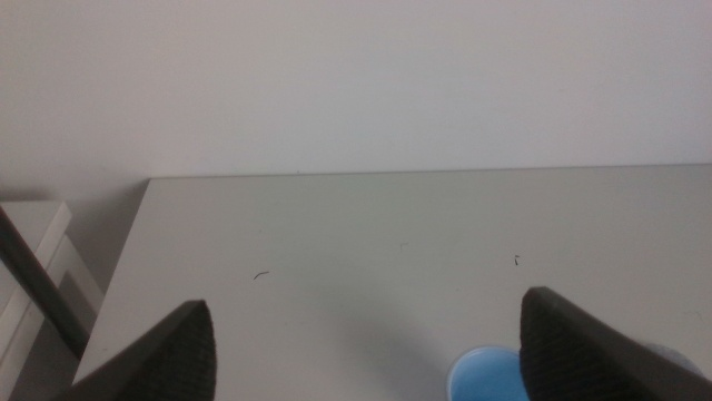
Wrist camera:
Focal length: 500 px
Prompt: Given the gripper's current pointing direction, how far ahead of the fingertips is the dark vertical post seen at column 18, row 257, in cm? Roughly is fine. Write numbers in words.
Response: Twenty-two centimetres.

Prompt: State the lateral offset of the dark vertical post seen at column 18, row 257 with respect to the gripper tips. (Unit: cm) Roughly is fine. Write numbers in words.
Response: Left twenty-four centimetres.

